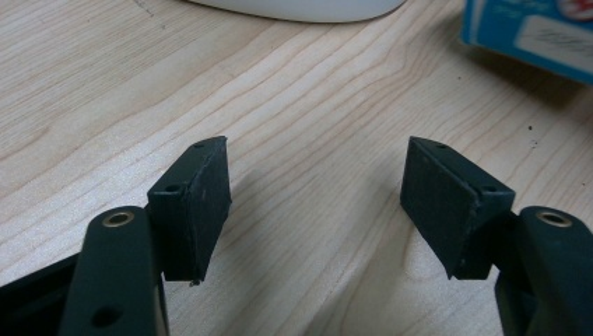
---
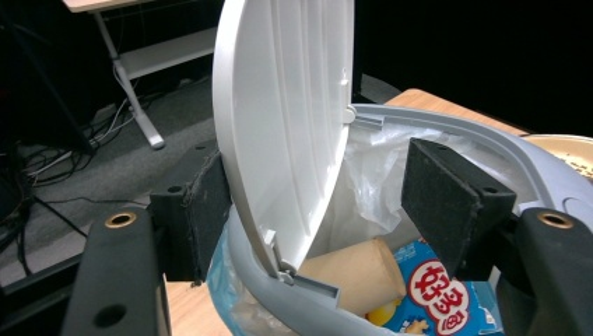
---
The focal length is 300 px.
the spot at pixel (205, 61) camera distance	226.6 centimetres
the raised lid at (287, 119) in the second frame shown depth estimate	13.9 centimetres
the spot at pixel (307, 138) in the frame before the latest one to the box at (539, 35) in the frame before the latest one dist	9.0 centimetres
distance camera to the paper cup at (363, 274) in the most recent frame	26.0 centimetres
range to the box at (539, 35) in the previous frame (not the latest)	10.7 centimetres
